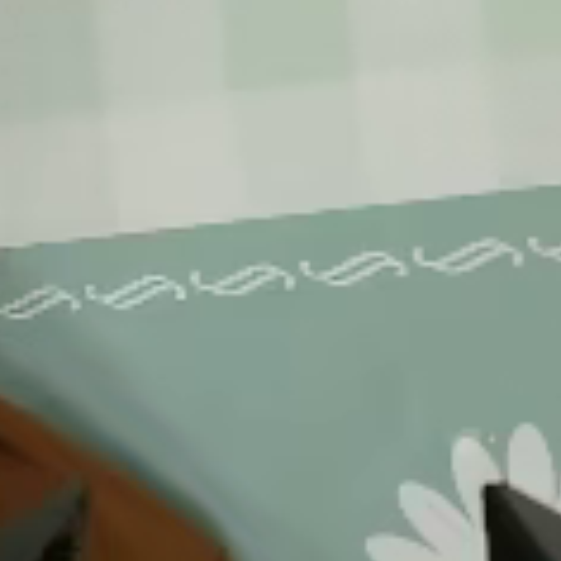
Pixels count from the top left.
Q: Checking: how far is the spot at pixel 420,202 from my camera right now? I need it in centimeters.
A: 34.2 centimeters.
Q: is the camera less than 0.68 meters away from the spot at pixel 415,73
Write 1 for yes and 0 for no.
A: 1
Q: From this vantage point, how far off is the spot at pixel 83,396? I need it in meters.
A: 0.358 meters.
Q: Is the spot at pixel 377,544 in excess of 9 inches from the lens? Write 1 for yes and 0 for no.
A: 1
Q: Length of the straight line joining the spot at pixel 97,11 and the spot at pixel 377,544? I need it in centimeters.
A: 19.3 centimeters.
